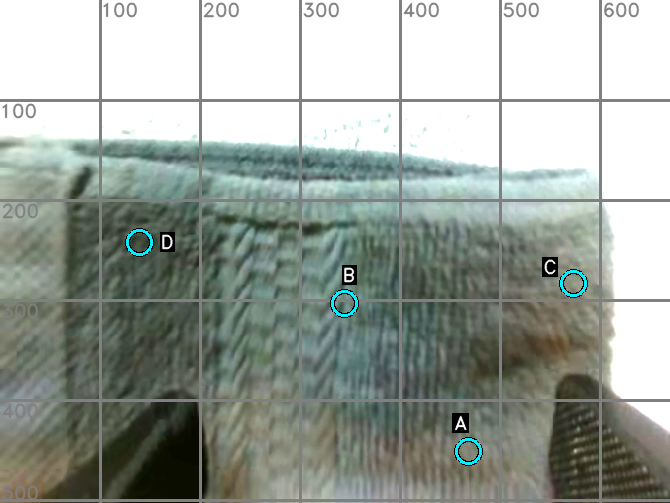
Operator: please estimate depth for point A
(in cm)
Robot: 12.7
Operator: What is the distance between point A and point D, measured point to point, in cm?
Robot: 7.6
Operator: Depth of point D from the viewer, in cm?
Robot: 12.3
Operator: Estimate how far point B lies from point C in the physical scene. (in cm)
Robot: 4.3
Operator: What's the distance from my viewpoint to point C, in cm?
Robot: 11.9
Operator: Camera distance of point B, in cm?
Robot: 12.3
